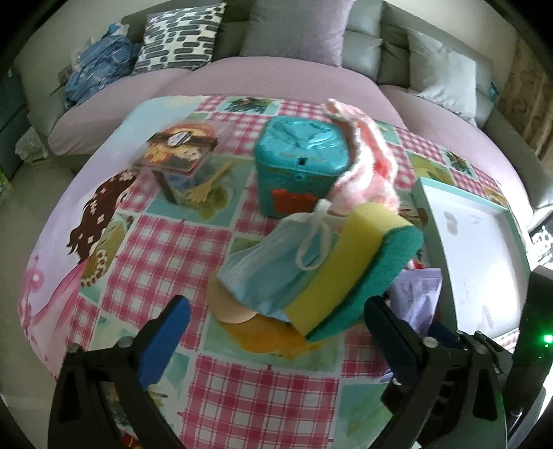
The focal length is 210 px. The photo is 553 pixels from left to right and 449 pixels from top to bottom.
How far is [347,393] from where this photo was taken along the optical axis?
13.9 cm

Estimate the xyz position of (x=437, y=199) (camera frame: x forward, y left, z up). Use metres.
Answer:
(0.257, -0.254, 0.060)

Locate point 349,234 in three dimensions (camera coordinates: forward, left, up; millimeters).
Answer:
(109, -40, 2)

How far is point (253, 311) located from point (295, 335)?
0.140 feet

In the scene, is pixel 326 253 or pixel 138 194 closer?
pixel 326 253

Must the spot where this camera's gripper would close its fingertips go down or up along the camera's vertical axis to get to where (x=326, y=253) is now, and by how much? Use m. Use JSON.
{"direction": "up", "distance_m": 0.025}

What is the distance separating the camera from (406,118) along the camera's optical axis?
0.491 m

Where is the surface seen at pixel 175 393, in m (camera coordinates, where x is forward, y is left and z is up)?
(0.130, 0.086, -0.134)

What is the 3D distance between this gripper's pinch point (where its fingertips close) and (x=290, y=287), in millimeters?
16

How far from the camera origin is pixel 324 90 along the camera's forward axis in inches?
17.87

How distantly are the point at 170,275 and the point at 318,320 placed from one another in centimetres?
14.7

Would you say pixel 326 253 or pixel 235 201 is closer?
pixel 326 253

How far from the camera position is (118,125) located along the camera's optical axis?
1.611 feet

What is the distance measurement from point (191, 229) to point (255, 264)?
0.113 m

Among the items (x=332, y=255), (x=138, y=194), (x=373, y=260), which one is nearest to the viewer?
(x=373, y=260)

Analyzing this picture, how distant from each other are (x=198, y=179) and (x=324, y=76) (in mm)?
569

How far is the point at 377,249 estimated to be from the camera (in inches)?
3.74

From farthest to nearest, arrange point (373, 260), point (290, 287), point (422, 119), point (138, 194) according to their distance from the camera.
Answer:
point (422, 119), point (138, 194), point (290, 287), point (373, 260)

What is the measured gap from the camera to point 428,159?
0.323m

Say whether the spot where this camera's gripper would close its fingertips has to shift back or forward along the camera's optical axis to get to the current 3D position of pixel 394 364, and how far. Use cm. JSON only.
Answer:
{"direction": "back", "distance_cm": 6.3}

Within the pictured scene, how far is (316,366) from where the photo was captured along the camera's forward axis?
15.4 cm

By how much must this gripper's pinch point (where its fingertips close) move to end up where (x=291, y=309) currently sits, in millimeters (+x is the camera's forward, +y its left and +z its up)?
(4, -11, -13)

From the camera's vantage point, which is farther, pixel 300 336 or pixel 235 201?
pixel 235 201

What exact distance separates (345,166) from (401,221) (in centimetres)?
7.4

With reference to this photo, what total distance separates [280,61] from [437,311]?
2.817ft

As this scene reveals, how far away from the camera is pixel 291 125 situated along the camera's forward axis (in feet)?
0.571

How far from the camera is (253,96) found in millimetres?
414
